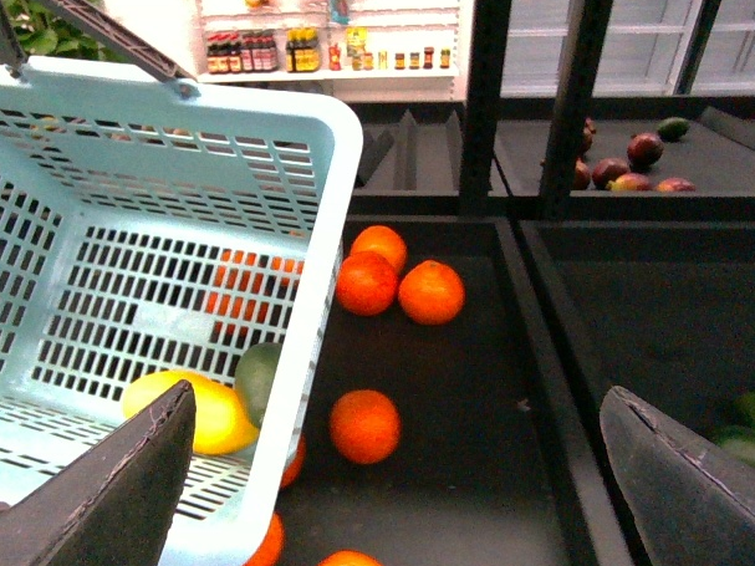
> Is the basket at (319, 273) less than 3 inches from where the fingers end? Yes or no?
no
